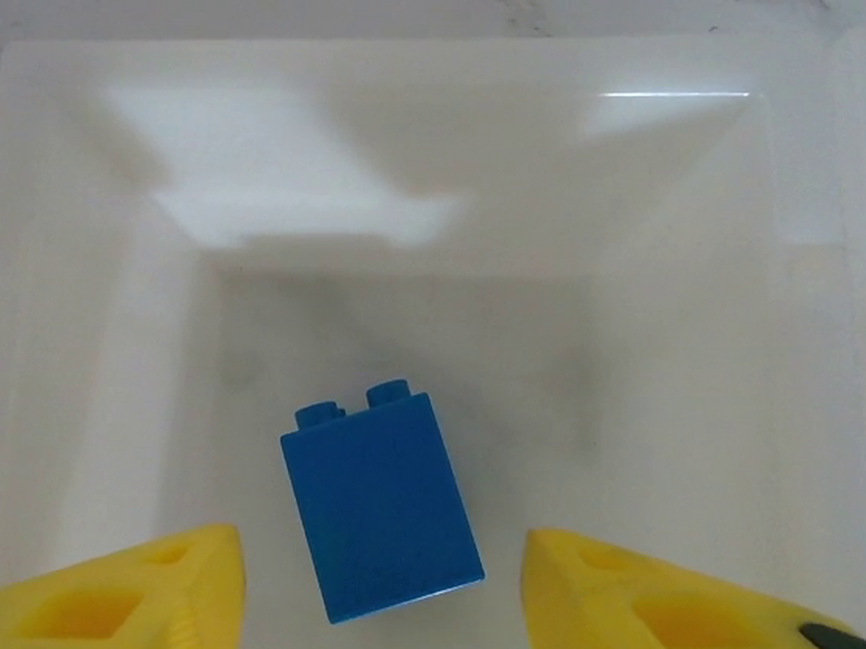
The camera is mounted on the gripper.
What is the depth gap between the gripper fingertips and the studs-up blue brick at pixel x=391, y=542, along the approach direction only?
0.7 inches
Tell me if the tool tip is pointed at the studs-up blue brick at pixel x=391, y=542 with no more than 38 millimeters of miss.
yes
